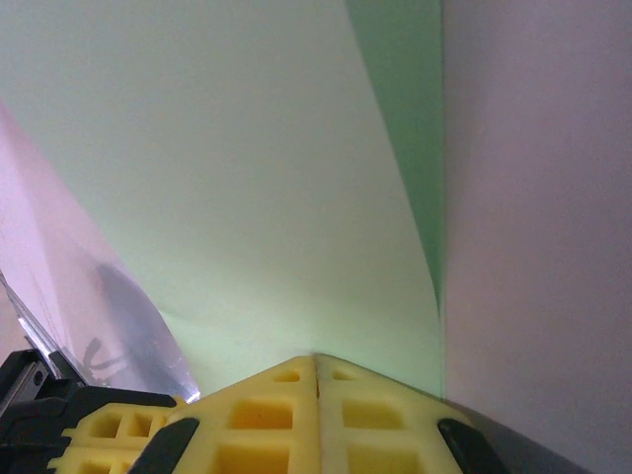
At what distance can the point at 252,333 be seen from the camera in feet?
0.357

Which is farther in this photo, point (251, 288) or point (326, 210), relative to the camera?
point (251, 288)

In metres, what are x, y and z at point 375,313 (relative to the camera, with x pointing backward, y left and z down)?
(-0.073, -0.012, 0.014)

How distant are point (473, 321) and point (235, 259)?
0.060 meters

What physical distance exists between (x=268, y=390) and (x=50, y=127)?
0.149 m

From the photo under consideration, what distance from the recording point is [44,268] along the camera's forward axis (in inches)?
11.88

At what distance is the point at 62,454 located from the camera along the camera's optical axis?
0.133 meters

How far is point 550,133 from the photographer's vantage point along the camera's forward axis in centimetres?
4.5

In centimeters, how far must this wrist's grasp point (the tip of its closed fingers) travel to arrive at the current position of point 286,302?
2.0

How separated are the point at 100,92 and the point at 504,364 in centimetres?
12.5

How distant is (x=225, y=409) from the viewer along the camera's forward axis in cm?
6.8

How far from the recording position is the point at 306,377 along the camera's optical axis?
7.8 cm

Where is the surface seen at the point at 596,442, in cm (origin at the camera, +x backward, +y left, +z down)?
(-5.5, -4.0, 2.9)

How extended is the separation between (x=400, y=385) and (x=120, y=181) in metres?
0.108

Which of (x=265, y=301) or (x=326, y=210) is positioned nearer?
(x=326, y=210)

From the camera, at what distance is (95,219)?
16.3cm

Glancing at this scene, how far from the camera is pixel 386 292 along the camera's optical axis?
0.069 meters

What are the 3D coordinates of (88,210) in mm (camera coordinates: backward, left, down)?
(-163, 96, -11)

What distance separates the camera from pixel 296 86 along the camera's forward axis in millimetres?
65

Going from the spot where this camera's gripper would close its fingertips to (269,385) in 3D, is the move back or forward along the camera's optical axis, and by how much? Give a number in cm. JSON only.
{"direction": "back", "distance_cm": 1.9}

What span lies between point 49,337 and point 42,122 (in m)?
0.387

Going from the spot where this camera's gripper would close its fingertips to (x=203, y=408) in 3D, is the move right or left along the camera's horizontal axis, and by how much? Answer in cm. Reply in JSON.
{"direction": "left", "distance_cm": 2.0}

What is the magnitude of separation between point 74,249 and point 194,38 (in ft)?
0.606

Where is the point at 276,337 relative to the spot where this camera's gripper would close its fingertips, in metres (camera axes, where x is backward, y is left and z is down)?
(-0.008, 0.011, -0.007)
